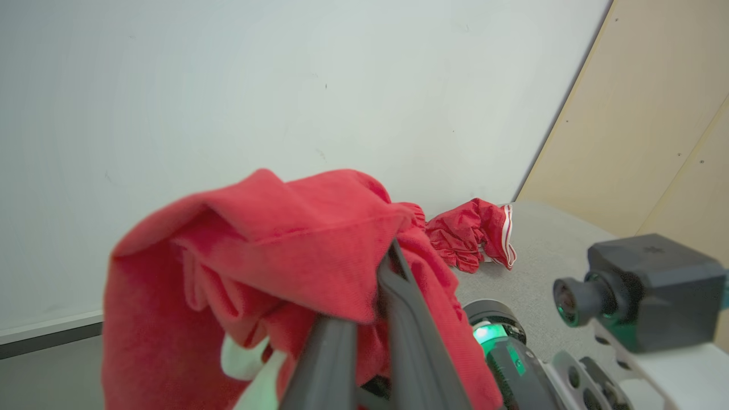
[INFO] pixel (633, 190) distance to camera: 1.183 m
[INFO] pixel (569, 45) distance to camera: 1.218 m
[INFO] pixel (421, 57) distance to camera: 0.762 m
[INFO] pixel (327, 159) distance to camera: 0.745 m
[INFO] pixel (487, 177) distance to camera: 1.343 m
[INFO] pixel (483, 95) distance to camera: 1.014 m
